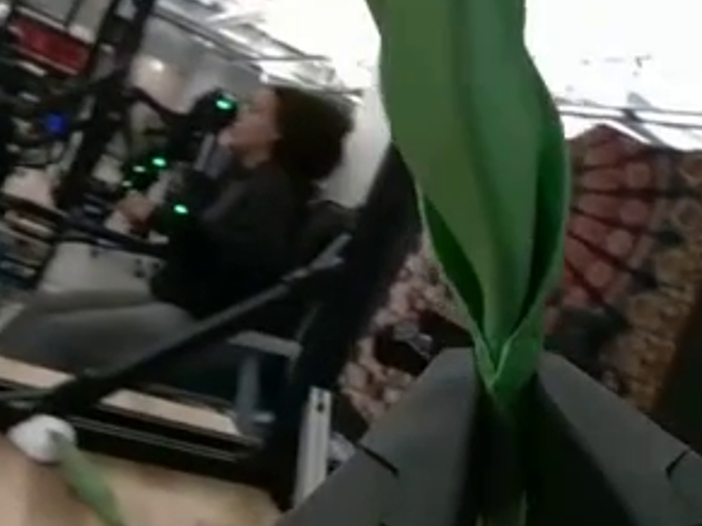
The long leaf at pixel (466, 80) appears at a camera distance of 0.09 m.
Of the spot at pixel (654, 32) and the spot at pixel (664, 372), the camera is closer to the spot at pixel (664, 372).
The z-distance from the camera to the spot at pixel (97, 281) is 2.32 m.
